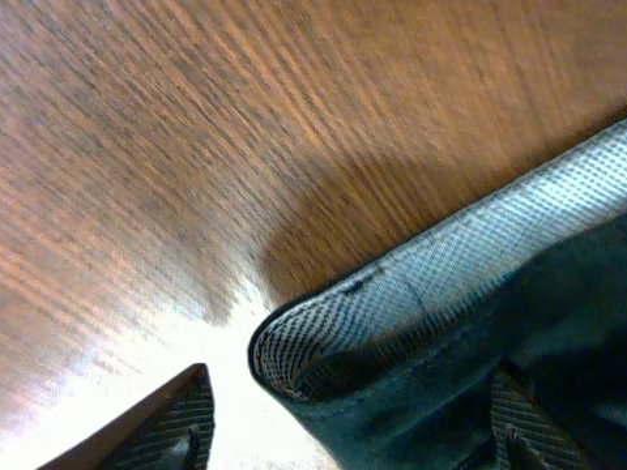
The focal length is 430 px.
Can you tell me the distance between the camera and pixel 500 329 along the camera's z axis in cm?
10.1

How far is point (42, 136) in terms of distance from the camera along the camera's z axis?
81 millimetres

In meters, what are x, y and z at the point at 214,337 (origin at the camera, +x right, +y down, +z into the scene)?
(-0.024, 0.025, 0.108)

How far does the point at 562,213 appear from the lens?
3.51 inches

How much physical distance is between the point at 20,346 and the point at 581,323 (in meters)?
0.136

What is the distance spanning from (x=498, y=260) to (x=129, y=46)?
86 millimetres

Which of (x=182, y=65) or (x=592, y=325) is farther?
(x=592, y=325)

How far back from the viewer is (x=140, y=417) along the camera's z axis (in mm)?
71

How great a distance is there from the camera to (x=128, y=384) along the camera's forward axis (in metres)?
0.114

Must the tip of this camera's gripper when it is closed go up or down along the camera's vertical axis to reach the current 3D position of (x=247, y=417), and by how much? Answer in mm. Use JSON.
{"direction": "down", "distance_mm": 19}

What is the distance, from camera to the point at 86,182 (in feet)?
0.281

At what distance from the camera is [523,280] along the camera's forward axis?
0.323 feet

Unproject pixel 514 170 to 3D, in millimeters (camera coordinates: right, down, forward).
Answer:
(44, -14, 89)

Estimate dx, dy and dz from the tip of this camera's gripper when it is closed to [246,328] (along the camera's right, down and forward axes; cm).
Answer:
(-2.5, -1.1, 1.3)

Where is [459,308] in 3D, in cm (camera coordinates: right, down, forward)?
(3.6, 1.8, 10.2)

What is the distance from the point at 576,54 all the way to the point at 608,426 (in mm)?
97

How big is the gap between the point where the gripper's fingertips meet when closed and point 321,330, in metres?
0.014

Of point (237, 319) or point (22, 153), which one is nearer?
point (22, 153)

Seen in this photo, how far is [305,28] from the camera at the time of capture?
0.241 ft

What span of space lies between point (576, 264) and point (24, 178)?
0.119 metres

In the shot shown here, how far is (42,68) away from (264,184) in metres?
0.042

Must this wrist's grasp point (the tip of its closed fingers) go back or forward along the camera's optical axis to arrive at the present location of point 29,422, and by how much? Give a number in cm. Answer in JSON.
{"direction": "forward", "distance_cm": 2.4}

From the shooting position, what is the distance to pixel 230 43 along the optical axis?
2.93 inches

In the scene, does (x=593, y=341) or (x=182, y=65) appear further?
(x=593, y=341)

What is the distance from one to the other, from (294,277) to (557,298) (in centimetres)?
6.5
